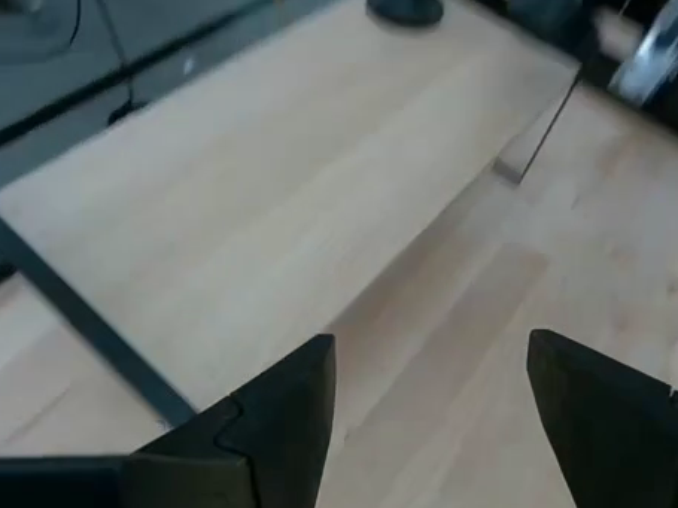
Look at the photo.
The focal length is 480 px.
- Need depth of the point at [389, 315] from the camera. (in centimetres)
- Roughly 42.7 centimetres from the viewpoint.
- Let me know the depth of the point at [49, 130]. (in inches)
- It's roughly 65.7 inches from the lens.
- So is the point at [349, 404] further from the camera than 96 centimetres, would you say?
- No
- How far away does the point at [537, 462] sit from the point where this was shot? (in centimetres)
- Depth: 36.5 centimetres.
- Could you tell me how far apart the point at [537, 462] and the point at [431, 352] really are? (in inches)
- Looks like 4.7 inches.
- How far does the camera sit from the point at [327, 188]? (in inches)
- Around 12.2 inches.
